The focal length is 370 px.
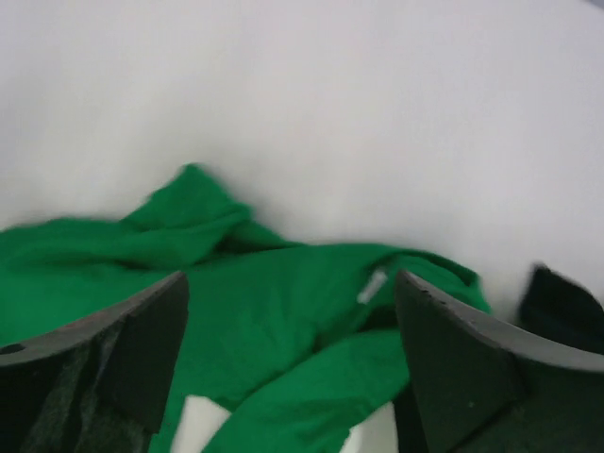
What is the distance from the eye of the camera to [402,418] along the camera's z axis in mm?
300

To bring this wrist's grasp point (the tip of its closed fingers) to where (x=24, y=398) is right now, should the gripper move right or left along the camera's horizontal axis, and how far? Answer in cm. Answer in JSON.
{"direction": "left", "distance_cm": 4.0}

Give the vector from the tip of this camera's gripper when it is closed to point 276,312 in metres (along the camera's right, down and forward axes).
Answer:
(-0.018, 0.051, 0.166)

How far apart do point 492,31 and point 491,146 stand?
0.411 ft

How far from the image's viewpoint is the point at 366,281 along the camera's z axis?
0.327m

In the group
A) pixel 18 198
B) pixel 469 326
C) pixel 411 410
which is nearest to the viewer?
pixel 469 326

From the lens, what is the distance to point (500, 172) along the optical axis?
0.367m

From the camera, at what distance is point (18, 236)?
321mm

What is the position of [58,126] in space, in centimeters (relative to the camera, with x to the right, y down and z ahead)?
(-22.7, -9.6, 34.1)

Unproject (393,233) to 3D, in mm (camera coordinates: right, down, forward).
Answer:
(87, 4, 352)

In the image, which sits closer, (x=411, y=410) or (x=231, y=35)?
(x=411, y=410)

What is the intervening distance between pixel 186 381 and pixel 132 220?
0.149 metres

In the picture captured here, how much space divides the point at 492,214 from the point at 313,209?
0.580ft

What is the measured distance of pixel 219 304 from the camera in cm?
31.2

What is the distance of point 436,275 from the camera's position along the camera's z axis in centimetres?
31.6

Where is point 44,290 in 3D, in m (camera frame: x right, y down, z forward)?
(-0.215, 0.051, 0.306)

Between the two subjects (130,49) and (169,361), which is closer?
(169,361)

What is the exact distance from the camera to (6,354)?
0.070 meters

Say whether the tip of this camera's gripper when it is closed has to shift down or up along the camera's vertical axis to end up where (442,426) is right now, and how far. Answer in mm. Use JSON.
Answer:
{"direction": "down", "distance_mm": 35}

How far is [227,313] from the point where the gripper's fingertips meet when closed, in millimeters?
179

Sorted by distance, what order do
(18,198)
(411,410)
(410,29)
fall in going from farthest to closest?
1. (410,29)
2. (18,198)
3. (411,410)

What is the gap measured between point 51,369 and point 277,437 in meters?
0.282

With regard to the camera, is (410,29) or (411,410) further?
(410,29)

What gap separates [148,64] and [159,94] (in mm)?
33

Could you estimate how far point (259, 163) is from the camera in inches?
13.78

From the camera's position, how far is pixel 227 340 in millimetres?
307

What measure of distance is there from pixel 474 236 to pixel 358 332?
0.152m
